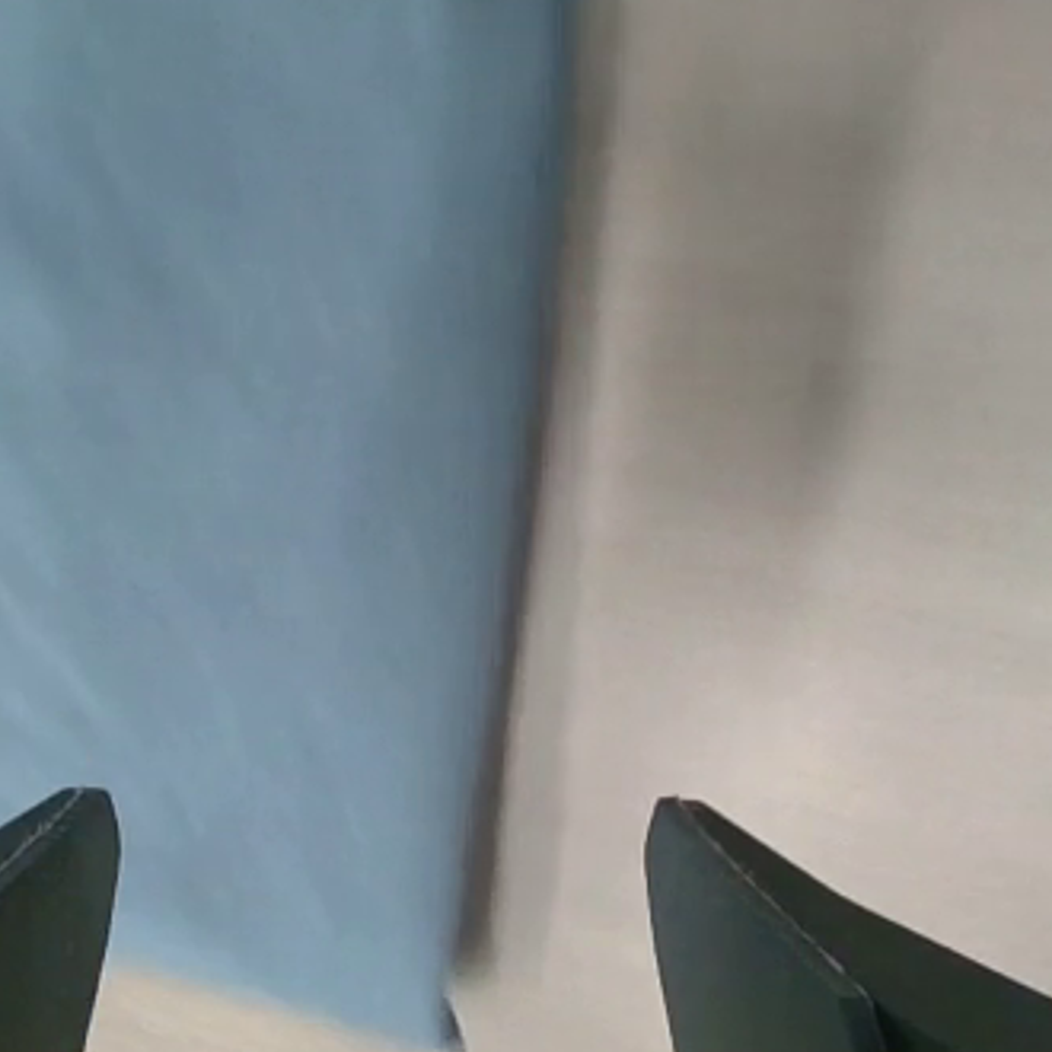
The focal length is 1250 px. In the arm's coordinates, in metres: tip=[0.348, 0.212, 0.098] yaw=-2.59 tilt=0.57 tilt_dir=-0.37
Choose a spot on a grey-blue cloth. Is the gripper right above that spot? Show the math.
Grey-blue cloth: pixel (14, 301)
Going straight down, the gripper lands at: (550, 588)
Error right in the picture: about -0.094 m
Error up in the picture: about 0.046 m
Picture right, in the arm's axes = (cos(yaw), sin(yaw)) = (cos(-2.59), sin(-2.59)) = (-0.852, -0.524)
Picture up, in the arm's axes = (-sin(yaw), cos(yaw)) = (0.524, -0.852)
Move = error right * picture right + error up * picture up = -0.094 * (-0.852, -0.524) + 0.046 * (0.524, -0.852) = (0.104, 0.010) m
Goal = tip + move = (0.348, 0.212) + (0.104, 0.010) = (0.452, 0.222) m
Length of the move = sqrt(0.104^2 + 0.010^2) = 0.104 m
Lined up (within 0.02 m)? 0.104 >= 0.02, so no
